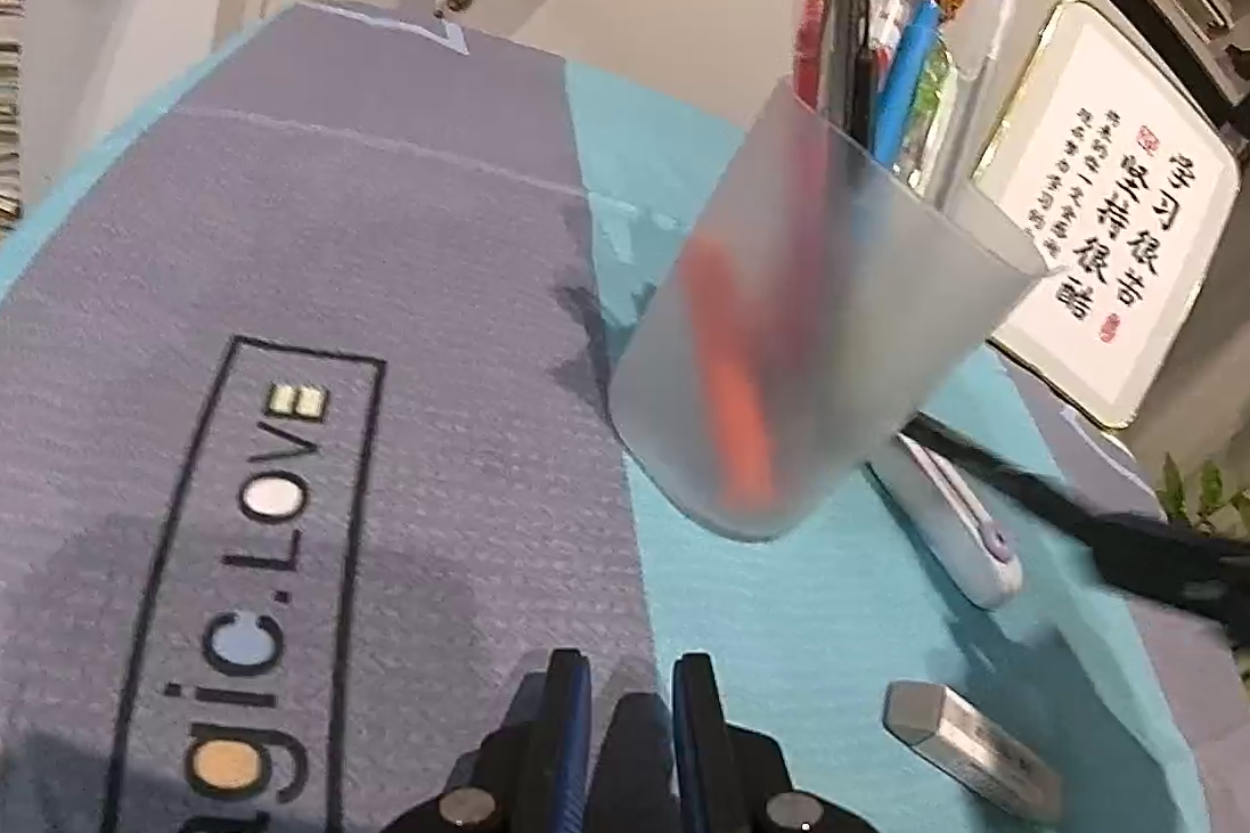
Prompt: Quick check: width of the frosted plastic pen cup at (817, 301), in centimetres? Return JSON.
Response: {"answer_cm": 6.4}

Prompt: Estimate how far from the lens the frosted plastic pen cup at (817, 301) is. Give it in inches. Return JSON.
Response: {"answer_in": 5.2}

